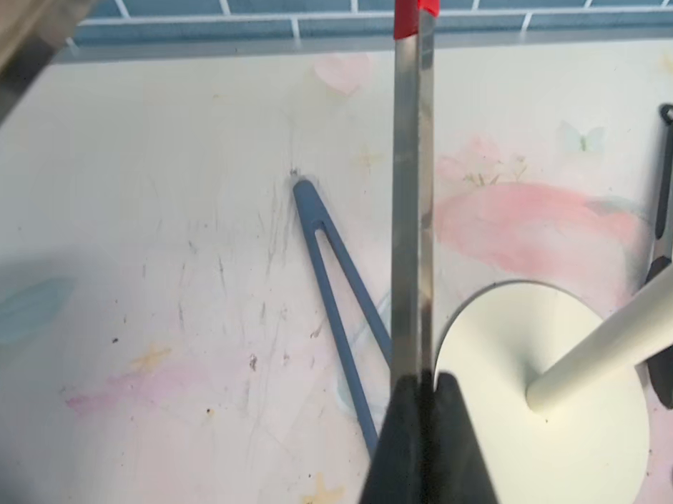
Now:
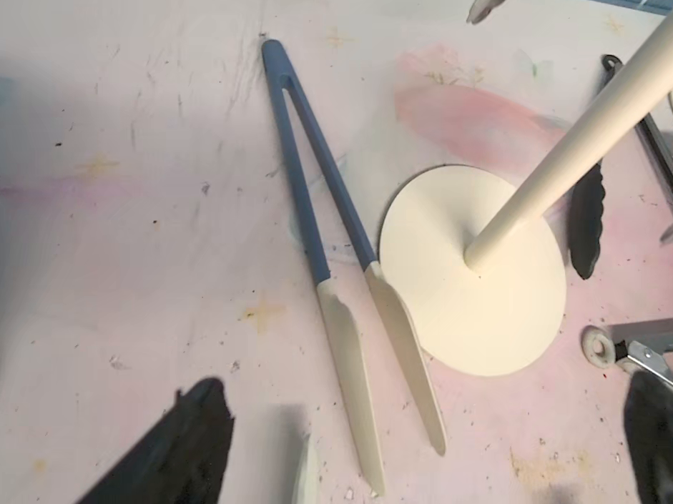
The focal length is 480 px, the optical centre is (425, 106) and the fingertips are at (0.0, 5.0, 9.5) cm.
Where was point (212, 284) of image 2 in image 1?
[269, 474]
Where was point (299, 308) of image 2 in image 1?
[356, 488]
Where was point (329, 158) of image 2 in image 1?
[370, 303]
